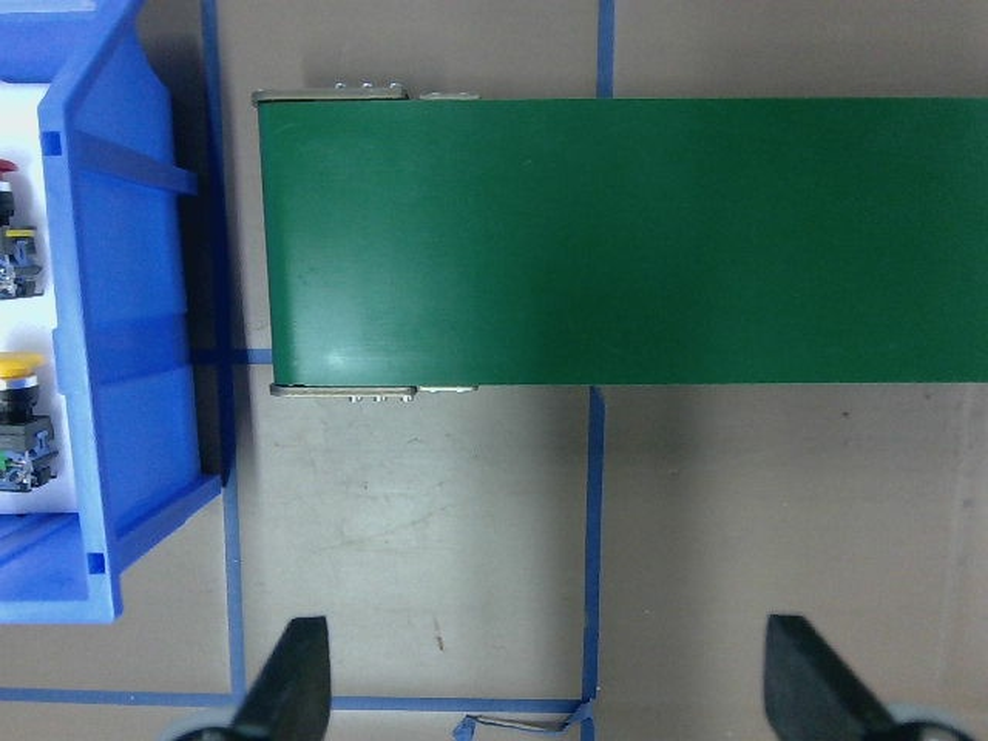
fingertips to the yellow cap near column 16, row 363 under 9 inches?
no

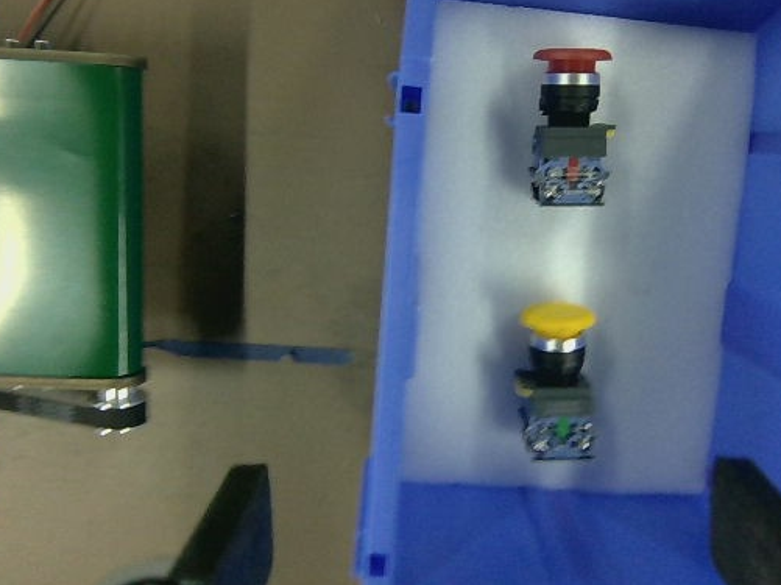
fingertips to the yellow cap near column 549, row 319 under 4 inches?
no

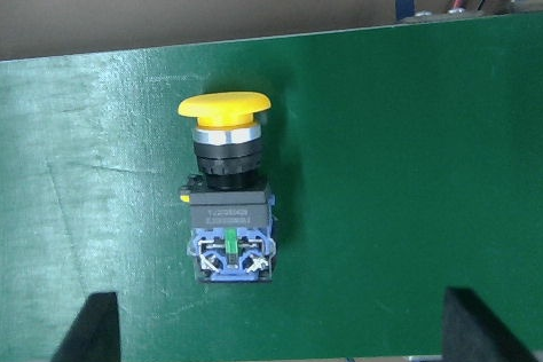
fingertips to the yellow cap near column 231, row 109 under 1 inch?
no

